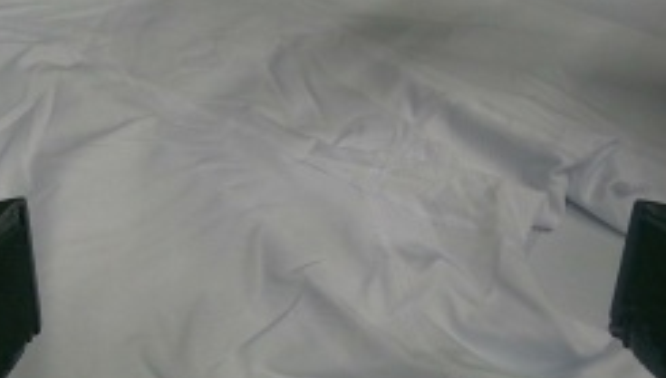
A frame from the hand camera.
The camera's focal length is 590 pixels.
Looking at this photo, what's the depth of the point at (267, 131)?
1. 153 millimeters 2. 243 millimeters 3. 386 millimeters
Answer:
2
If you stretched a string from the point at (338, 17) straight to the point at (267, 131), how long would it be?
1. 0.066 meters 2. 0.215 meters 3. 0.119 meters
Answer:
3
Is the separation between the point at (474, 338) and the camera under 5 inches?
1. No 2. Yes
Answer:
1
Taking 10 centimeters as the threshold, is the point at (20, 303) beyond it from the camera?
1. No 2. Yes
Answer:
1
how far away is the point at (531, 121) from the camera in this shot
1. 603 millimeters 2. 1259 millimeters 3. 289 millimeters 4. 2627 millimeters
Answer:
3
